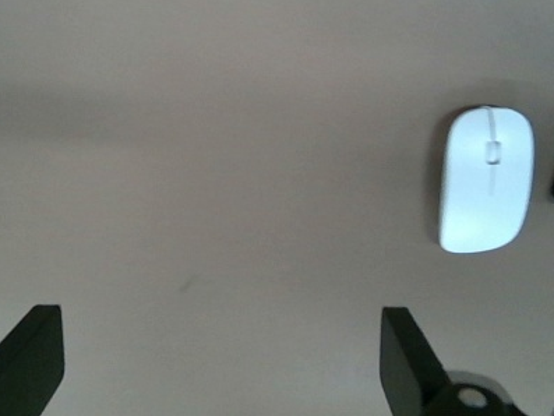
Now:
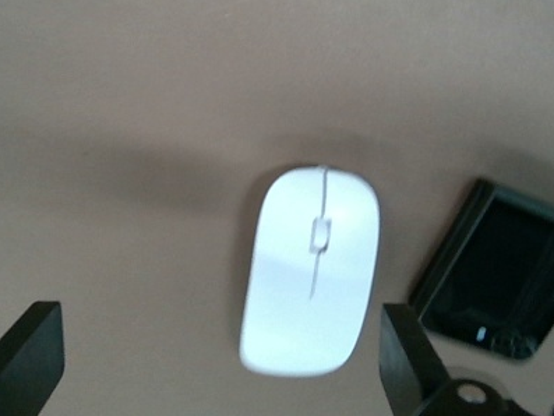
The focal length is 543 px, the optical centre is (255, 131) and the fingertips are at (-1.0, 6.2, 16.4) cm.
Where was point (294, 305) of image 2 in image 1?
[477, 203]
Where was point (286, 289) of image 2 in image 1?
[471, 193]
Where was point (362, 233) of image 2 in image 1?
[521, 147]
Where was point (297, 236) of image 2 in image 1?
[476, 156]
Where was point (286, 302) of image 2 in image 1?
[471, 201]
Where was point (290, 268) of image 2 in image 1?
[473, 178]
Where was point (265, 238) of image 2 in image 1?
[453, 160]
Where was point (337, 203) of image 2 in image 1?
[501, 130]
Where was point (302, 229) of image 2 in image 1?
[479, 151]
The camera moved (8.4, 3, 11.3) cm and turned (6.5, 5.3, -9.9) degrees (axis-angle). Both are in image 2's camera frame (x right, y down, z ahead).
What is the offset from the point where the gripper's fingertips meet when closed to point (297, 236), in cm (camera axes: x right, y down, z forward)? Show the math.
Match in image 1: (476, 156)
Lens distortion: small
Without the rotation = (476, 156) rotated by (-6.5, -5.3, 9.9) degrees = (410, 249)
Parallax in x = 410 - 297 = 113 px
Pixels from centre = 410 - 255 = 155 px
Depth = (focal length × move right - pixels from centre × move ahead) / parallax = (543 × 8.4 - 155 × 11.3) / 113 = (4561.2 - 1751.5) / 113 = 2809.7 / 113 = 24.9 cm
Right of the camera = (x - centre x) × depth / focal length = (297 - 255) × 24.9 / 543 = 1.9 cm
Down from the camera = (y - centre y) × depth / focal length = (236 - 131) × 24.9 / 543 = 4.8 cm
From the fingertips = (right, down, depth) - fingertips = (1.9, 4.8, 24.9) - (-1.0, 6.2, 16.4) = (2.9, -1.4, 8.5) cm
Between the fingers? no
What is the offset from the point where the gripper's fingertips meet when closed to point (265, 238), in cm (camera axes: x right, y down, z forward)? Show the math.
Match in image 1: (453, 160)
Lens distortion: small
Without the rotation = (453, 160) rotated by (-6.5, -5.3, 9.9) degrees = (388, 250)
Parallax in x = 388 - 265 = 123 px
Pixels from centre = 388 - 255 = 133 px
Depth = (focal length × move right - pixels from centre × move ahead) / parallax = (543 × 8.4 - 133 × 11.3) / 123 = (4561.2 - 1502.9) / 123 = 3058.3 / 123 = 24.9 cm
Right of the camera = (x - centre x) × depth / focal length = (265 - 255) × 24.9 / 543 = 0.5 cm
Down from the camera = (y - centre y) × depth / focal length = (238 - 131) × 24.9 / 543 = 4.9 cm
From the fingertips = (right, down, depth) - fingertips = (0.5, 4.9, 24.9) - (-1.0, 6.2, 16.4) = (1.5, -1.3, 8.5) cm
Between the fingers? no
